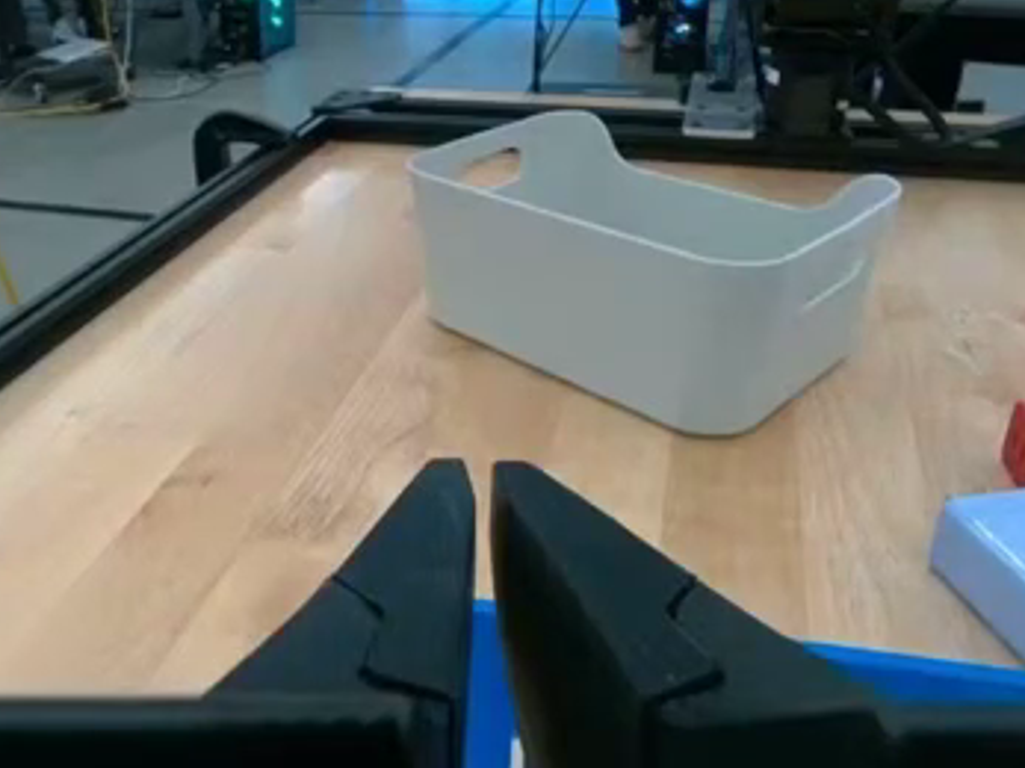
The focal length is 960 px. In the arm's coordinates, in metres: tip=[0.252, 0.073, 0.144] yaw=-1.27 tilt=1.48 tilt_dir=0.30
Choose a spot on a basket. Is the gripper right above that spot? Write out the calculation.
Basket: pixel (669, 288)
Where the gripper would land: below the image
Gap right in the image ≈ 0.098 m
Gap up in the image ≈ 0.259 m
Image right, in the arm's axes = (cos(yaw), sin(yaw)) = (cos(-1.27), sin(-1.27)) = (0.296, -0.955)
Image up, in the arm's axes = (-sin(yaw), cos(yaw)) = (0.955, 0.296)
Move = gap right · image right + gap up · image up = 0.098 · (0.296, -0.955) + 0.259 · (0.955, 0.296) = (0.276, -0.017) m
New position = tip + move = (0.252, 0.073) + (0.276, -0.017) = (0.528, 0.056) m
Distance to move = √(0.276² + (-0.017)²) = 0.277 m
Lined up (within 0.02 m)? 0.277 ≥ 0.02, so no
